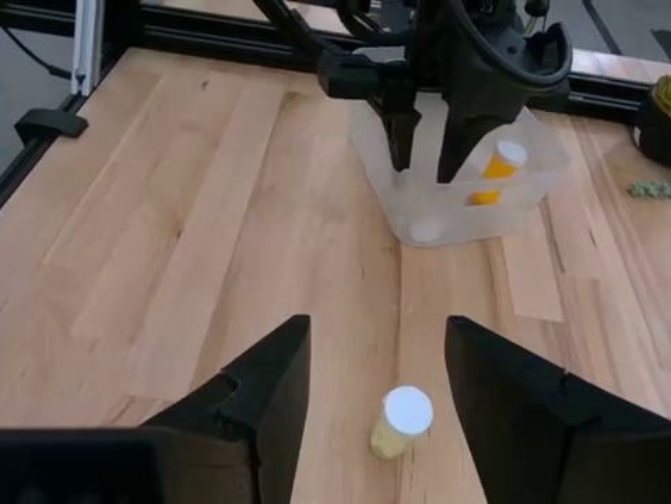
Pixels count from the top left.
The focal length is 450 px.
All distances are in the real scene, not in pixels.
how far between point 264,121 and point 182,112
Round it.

roughly 9 centimetres

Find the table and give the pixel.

176,240

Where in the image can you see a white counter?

I can't find the white counter in this picture.

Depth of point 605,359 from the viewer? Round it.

roughly 34 centimetres

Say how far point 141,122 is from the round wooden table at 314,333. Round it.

I don't see any round wooden table in this image.

